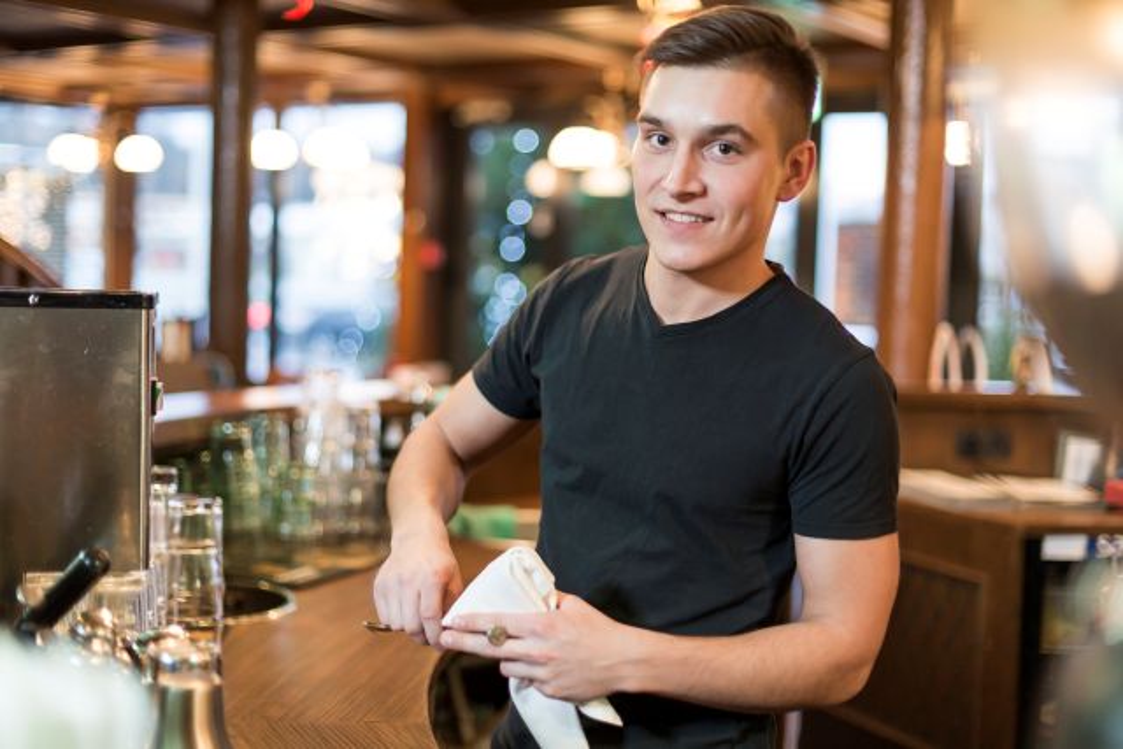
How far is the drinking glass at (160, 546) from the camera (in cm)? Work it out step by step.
Endpoints: (164, 466), (159, 627)
Real span ≈ 23.5 cm
Span in the image = √((164 − 159)² + (627 − 466)²) = 161 px
Focal length ≈ 1390 px
Depth = focal length × real span ÷ span in the image = 1390 × 23.5 ÷ 161 = 202.9 cm
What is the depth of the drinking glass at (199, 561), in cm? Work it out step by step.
Endpoints: (197, 496), (197, 637)
Real span ≈ 22.2 cm
Span in the image = 637 − 496 = 141 px
Depth = focal length × real span ÷ span in the image = 1390 × 22.2 ÷ 141 = 218.9 cm
